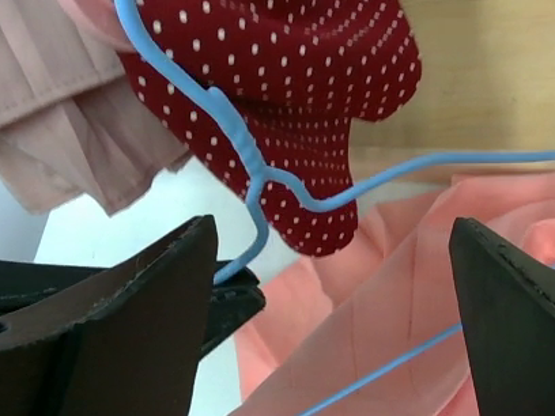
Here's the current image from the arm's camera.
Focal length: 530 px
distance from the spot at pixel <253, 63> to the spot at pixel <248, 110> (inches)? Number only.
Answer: 1.2
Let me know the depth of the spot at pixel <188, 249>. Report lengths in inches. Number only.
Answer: 5.1
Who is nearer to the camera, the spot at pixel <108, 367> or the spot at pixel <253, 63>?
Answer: spot at pixel <108, 367>
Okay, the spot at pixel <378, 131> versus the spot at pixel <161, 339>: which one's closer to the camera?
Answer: spot at pixel <161, 339>
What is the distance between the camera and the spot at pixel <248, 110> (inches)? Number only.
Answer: 11.2
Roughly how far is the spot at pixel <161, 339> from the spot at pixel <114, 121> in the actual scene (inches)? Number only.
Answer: 7.5
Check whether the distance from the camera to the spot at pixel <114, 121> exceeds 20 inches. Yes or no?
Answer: no
